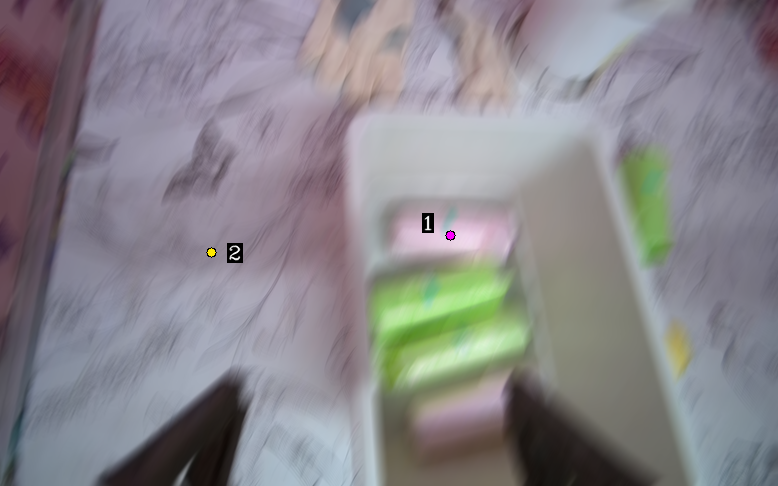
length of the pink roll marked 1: 13.7 centimeters
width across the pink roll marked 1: 5.0 centimeters
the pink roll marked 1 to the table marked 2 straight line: 25.8 centimeters
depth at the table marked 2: 29.7 centimeters
